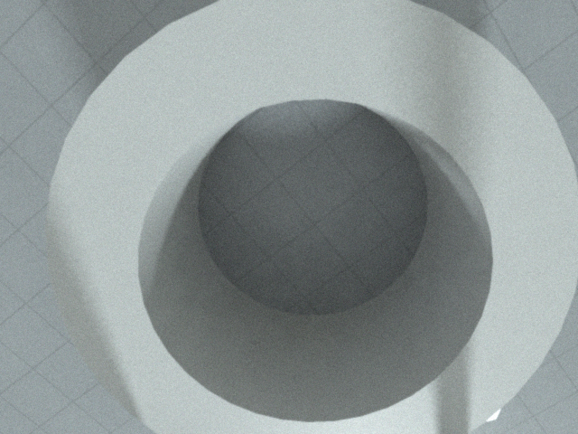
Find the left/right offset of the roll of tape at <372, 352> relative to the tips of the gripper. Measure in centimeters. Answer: 2.0 cm right
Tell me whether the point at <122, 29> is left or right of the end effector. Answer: Left
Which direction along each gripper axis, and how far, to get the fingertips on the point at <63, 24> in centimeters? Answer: 6.9 cm left, 11.6 cm up, 2.1 cm forward
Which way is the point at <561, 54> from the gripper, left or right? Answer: Right
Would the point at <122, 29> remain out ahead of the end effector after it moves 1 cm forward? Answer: Yes
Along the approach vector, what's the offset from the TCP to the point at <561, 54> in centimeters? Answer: 2.2 cm
